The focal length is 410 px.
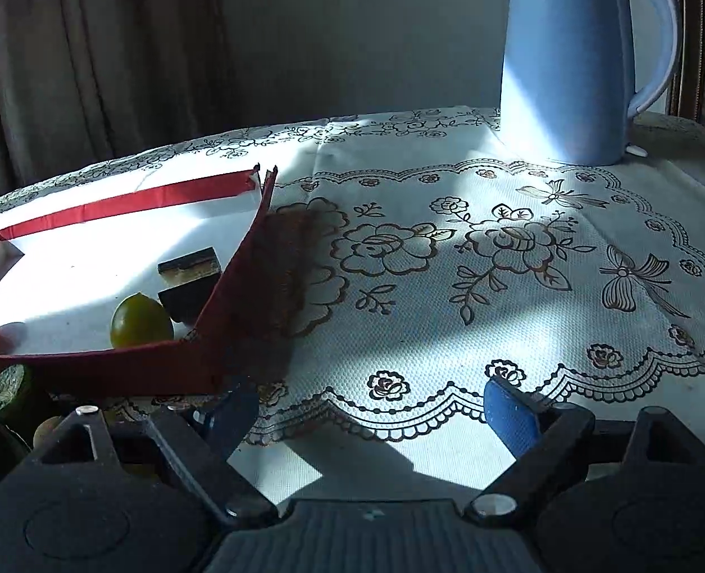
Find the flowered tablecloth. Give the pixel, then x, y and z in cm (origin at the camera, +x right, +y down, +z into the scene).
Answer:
[488, 257], at (8.2, -1.8, 24.6)

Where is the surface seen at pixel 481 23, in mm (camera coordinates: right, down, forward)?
(321, -667, 881)

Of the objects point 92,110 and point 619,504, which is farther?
point 92,110

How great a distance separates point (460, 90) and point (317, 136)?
683 mm

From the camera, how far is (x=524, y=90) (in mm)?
370

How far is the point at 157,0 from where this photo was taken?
2.892ft

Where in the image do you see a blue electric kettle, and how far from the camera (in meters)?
[572, 59], 0.321 meters

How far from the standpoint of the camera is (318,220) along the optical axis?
0.306 m

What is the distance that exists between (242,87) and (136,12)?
0.429 m

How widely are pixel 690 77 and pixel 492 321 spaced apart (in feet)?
2.790

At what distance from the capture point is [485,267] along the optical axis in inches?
9.43

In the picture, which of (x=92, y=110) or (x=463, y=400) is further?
(x=92, y=110)

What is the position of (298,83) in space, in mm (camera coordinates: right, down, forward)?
(-163, -593, 1129)

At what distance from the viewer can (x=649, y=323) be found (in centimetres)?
18.1

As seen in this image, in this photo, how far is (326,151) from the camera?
0.438 metres

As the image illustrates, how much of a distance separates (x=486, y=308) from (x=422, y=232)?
0.087 metres

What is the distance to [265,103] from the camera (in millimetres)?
1193

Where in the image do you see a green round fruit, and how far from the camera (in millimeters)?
[141, 321], 185 millimeters

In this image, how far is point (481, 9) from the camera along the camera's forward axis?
2.813 ft

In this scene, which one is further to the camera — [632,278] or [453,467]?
[632,278]
